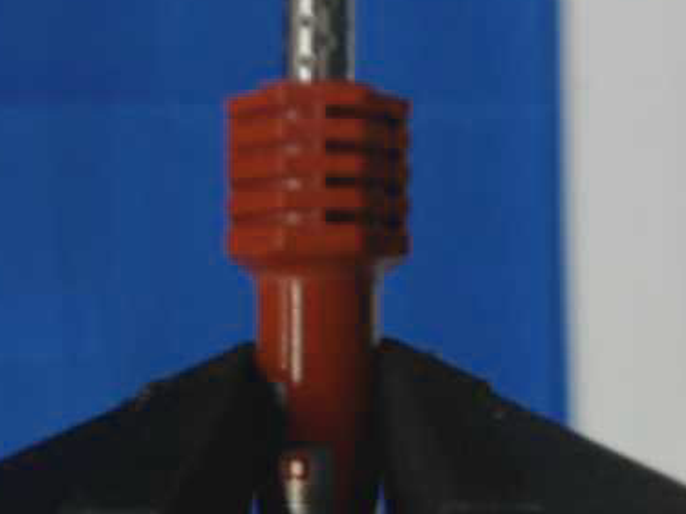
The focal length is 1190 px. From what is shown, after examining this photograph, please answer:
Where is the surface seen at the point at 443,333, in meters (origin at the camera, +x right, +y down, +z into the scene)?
(0.027, 0.020, 0.314)

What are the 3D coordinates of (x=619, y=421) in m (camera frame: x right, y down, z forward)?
(0.072, 0.043, 0.312)

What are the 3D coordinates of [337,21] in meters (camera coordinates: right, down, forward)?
(-0.001, -0.031, 0.157)

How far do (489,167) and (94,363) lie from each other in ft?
0.38

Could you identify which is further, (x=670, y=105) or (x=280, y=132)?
(x=670, y=105)

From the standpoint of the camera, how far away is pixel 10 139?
31.4cm

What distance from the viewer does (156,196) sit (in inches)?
12.36

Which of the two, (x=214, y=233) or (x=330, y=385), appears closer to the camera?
(x=330, y=385)

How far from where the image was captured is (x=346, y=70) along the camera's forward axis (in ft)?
0.51

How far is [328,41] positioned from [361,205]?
0.077 feet

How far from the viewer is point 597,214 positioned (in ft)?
1.03

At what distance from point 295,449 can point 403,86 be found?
0.18 m

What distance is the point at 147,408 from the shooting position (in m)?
0.11

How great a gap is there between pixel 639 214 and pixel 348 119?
182 millimetres

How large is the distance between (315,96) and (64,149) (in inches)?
7.04

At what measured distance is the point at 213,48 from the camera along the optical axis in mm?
318

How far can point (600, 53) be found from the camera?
318 millimetres

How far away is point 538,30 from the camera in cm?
31.9

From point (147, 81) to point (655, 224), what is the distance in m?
0.14

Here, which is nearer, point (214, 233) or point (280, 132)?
point (280, 132)

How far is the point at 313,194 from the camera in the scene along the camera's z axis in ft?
0.48
